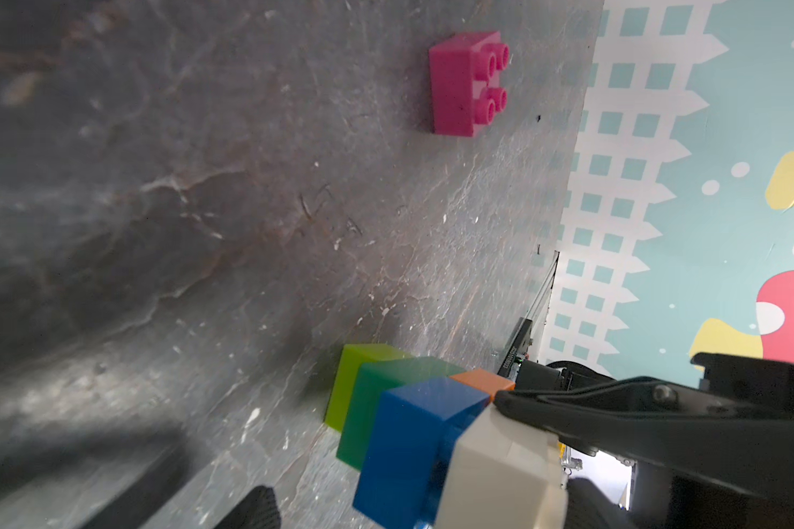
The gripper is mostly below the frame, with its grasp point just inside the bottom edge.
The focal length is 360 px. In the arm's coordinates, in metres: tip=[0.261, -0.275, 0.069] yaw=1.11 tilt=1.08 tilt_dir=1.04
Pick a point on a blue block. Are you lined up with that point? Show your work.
Blue block: pixel (424, 413)
Spot straight below the gripper: (417, 508)
Offset right in the image ≈ 0.019 m
Offset up in the image ≈ 0.012 m
Image right, in the arm's axes = (cos(yaw), sin(yaw)) = (cos(1.11), sin(1.11)) = (0.445, 0.896)
Image up, in the arm's axes = (-sin(yaw), cos(yaw)) = (-0.896, 0.445)
Move = offset right × image right + offset up × image up = 0.019 × (0.445, 0.896) + 0.012 × (-0.896, 0.445) = (-0.002, 0.022) m
New position = tip + move = (0.261, -0.275) + (-0.002, 0.022) = (0.259, -0.253) m
Distance to move = √((-0.002)² + 0.022²) = 0.022 m
Lined up (within 0.02 m)? 0.022 ≥ 0.02, so no
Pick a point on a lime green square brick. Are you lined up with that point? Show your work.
Lime green square brick: pixel (359, 353)
Spot straight below the gripper: (417, 508)
Offset right in the image ≈ 0.038 m (measured in the arm's xy plane; from this camera angle, the point appears left of the landing spot)
Offset up in the image ≈ 0.006 m
Image right, in the arm's axes = (cos(yaw), sin(yaw)) = (cos(1.11), sin(1.11)) = (0.445, 0.896)
Image up, in the arm's axes = (-sin(yaw), cos(yaw)) = (-0.896, 0.445)
Move = offset right × image right + offset up × image up = 0.038 × (0.445, 0.896) + 0.006 × (-0.896, 0.445) = (0.012, 0.037) m
New position = tip + move = (0.261, -0.275) + (0.012, 0.037) = (0.273, -0.238) m
Distance to move = √(0.012² + 0.037²) = 0.039 m
Lined up (within 0.02 m)? 0.039 ≥ 0.02, so no
